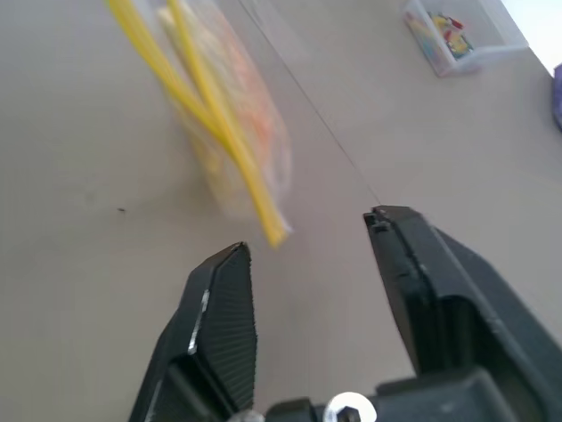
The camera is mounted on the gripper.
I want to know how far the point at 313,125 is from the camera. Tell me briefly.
Looking through the camera, the point at 313,125 is about 0.290 meters away.
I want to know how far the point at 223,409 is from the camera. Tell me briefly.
Looking through the camera, the point at 223,409 is about 0.068 meters away.
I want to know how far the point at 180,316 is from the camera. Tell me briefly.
Looking through the camera, the point at 180,316 is about 0.070 meters away.
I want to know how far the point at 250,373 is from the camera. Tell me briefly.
Looking through the camera, the point at 250,373 is about 0.082 meters away.
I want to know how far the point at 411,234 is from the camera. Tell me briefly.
Looking through the camera, the point at 411,234 is about 0.072 meters away.
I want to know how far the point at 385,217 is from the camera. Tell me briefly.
Looking through the camera, the point at 385,217 is about 0.082 meters away.
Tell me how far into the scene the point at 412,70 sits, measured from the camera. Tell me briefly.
The point at 412,70 has a depth from the camera of 0.401 meters.
